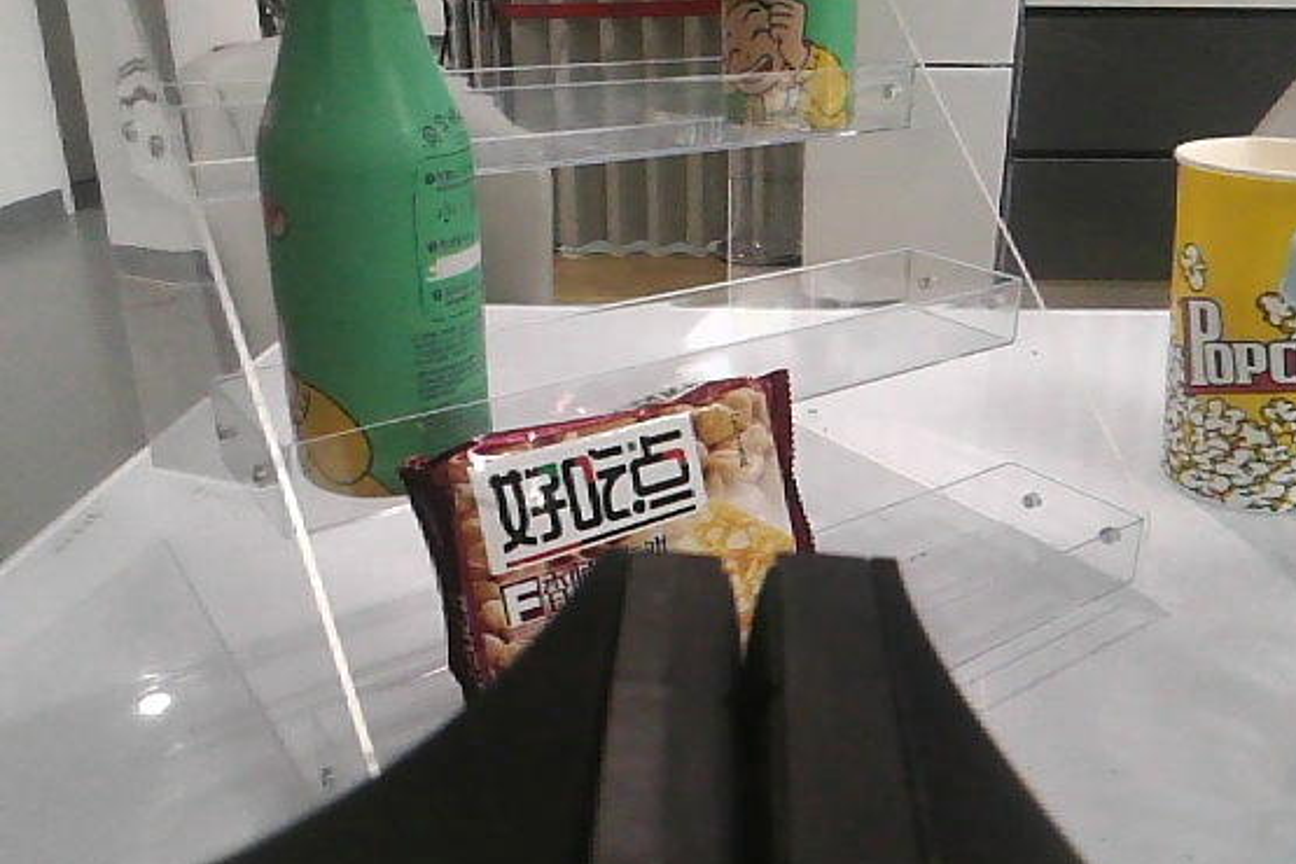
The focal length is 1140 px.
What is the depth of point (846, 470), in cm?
65.1
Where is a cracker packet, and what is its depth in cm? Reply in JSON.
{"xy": [626, 524], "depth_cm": 37.5}
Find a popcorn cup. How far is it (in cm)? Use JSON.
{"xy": [1271, 323], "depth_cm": 55.9}
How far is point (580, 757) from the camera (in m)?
0.08
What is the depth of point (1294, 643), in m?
0.49
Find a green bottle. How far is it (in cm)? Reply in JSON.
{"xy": [367, 216], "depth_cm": 35.1}
